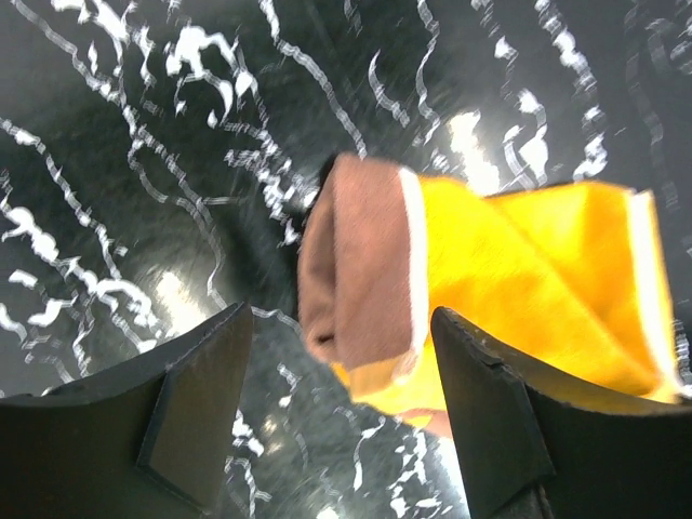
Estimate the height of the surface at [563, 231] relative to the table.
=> It's 1.8 cm up.
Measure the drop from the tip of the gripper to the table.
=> The tips are 9.1 cm up.
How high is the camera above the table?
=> The camera is at 23.1 cm.
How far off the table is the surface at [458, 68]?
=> Its height is 0.0 cm.
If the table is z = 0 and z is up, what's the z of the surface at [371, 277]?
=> Its height is 4.8 cm.
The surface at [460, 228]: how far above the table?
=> Its height is 3.0 cm.
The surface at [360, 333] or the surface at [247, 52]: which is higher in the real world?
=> The surface at [360, 333] is higher.
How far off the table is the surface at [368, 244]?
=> Its height is 4.2 cm.
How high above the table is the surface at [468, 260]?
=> It's 3.3 cm up.
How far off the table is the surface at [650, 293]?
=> It's 4.7 cm up.
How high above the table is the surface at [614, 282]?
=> Its height is 3.7 cm.
